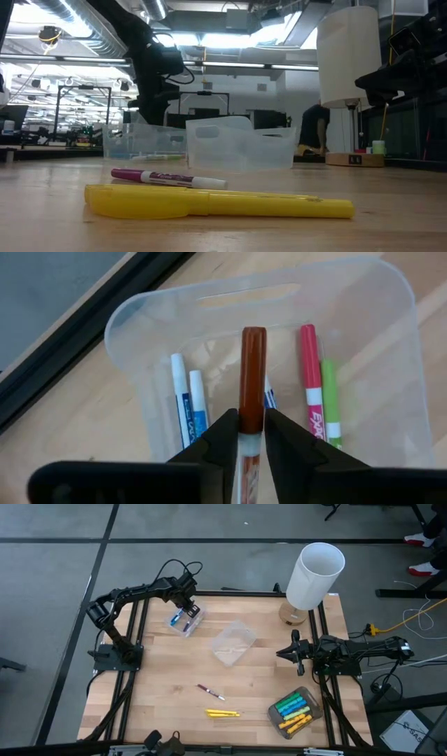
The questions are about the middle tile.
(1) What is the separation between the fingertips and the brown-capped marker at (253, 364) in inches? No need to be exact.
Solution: About 1 in.
